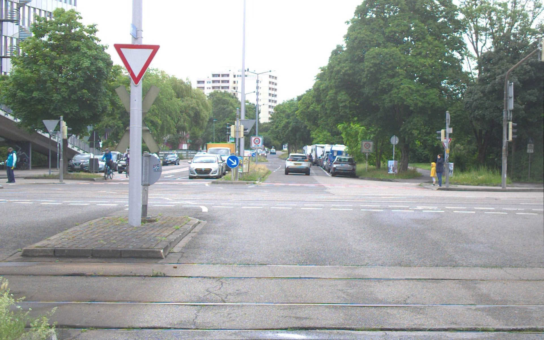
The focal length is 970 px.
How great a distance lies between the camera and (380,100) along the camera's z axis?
7000 cm

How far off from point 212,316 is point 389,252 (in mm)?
5995

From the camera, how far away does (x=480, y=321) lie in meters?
9.00

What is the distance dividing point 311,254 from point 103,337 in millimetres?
6728

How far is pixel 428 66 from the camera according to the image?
63.9 m

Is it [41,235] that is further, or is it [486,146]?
[486,146]

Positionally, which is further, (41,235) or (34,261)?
(41,235)

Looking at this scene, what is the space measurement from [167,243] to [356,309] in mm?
5375

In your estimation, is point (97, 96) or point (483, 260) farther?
point (97, 96)

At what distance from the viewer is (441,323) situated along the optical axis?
8843 millimetres

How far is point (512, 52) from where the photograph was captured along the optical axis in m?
61.7

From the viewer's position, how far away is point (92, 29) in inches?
2030

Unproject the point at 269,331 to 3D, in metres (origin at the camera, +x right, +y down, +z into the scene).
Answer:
(-0.01, 1.42, 8.43)

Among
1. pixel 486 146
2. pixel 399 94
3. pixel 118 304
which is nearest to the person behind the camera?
pixel 118 304

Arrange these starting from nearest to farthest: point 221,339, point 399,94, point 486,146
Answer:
point 221,339 < point 399,94 < point 486,146

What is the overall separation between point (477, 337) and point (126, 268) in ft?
18.7

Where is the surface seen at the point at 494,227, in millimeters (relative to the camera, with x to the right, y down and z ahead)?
(4240, 1136, 18324)

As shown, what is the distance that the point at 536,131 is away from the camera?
60852mm

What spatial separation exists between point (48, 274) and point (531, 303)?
5.74m

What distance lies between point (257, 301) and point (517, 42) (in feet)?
182

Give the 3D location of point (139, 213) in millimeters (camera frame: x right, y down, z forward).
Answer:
(-2782, 998, 20652)

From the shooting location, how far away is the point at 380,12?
67297mm

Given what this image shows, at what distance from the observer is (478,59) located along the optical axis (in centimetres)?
6449
